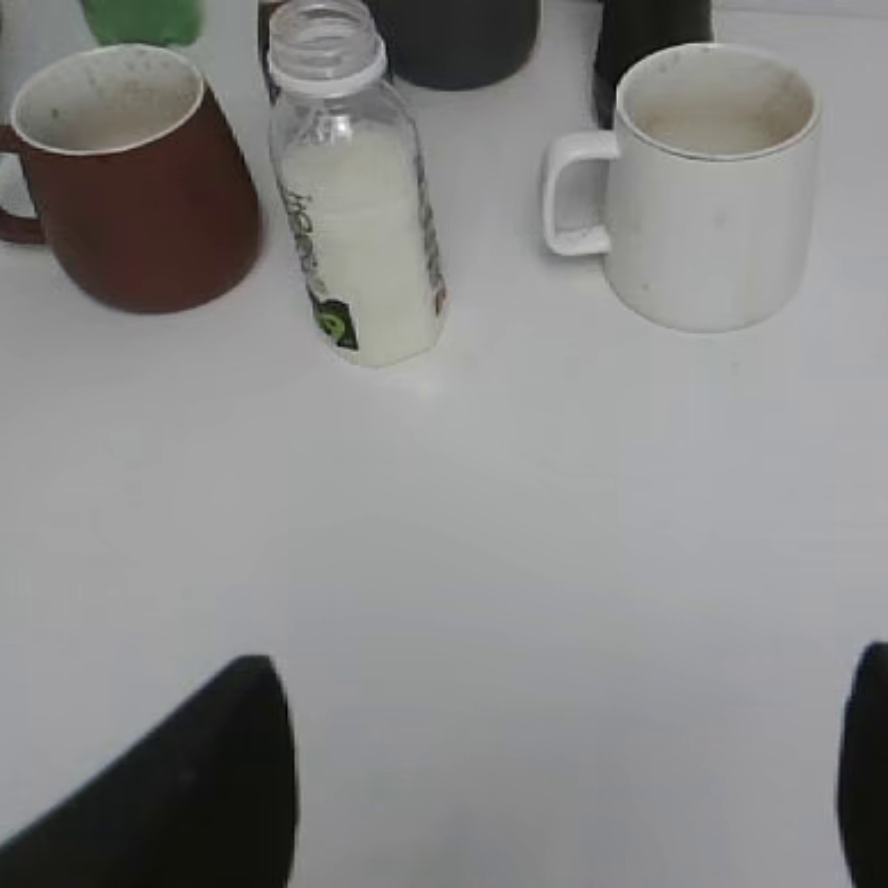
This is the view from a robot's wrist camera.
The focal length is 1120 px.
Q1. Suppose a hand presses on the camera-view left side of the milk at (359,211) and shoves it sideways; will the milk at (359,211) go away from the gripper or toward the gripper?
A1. Toward the gripper.

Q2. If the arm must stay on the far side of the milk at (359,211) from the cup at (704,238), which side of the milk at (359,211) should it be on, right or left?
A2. Left.

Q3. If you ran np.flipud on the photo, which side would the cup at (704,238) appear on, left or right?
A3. Right.

